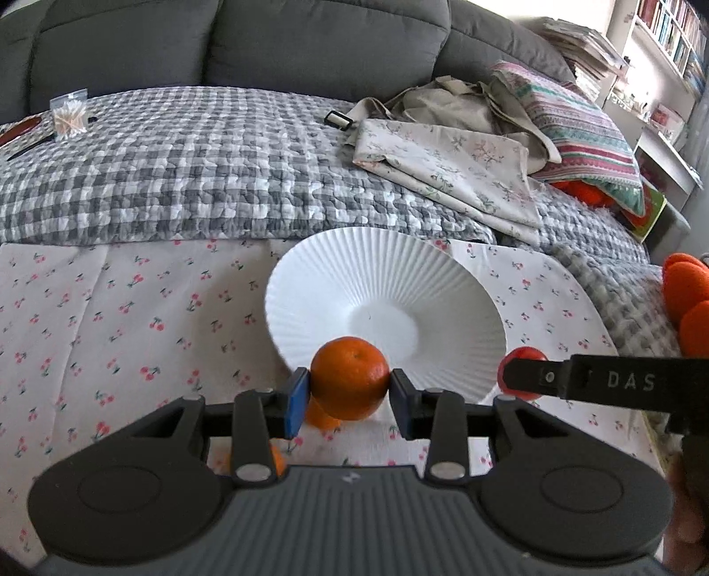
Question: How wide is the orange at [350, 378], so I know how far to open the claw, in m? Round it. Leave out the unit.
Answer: 0.04

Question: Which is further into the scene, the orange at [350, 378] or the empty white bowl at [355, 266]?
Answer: empty white bowl

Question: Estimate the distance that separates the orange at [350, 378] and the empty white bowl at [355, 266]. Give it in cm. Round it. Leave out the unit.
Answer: 20

